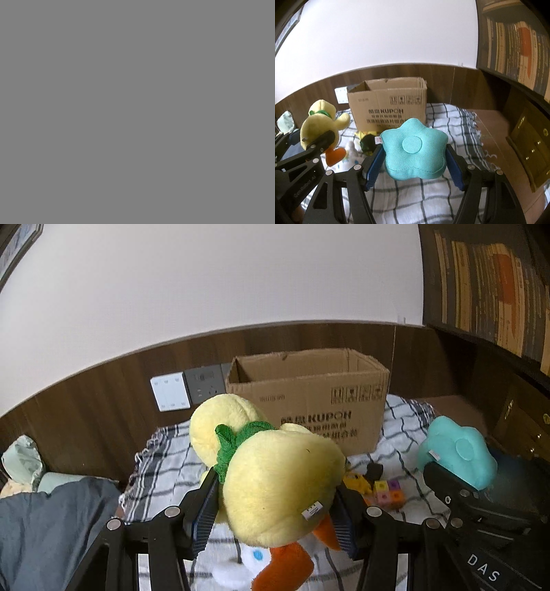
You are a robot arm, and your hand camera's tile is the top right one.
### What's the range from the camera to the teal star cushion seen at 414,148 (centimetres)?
10.0 centimetres

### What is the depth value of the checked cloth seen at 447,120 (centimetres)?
38.7 centimetres

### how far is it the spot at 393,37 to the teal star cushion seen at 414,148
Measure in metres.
0.465 metres

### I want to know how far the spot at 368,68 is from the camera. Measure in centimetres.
38.7 centimetres

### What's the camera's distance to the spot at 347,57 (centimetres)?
37.9 centimetres

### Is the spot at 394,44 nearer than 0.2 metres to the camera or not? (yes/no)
no

